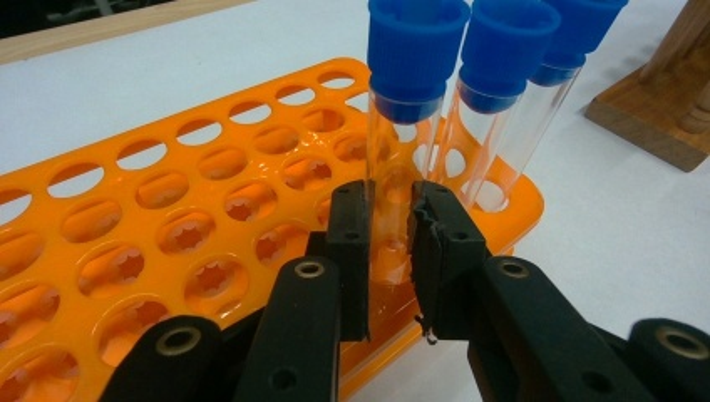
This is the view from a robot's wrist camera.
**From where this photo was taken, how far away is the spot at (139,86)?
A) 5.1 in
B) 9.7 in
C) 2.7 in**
B

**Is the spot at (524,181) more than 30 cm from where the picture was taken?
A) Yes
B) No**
B

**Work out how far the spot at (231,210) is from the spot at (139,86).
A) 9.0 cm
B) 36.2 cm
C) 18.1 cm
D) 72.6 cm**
C

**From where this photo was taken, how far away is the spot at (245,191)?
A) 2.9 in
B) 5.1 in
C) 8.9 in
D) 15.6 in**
B

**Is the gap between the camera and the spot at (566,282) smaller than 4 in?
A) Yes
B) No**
B

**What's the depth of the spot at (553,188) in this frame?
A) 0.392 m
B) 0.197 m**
B

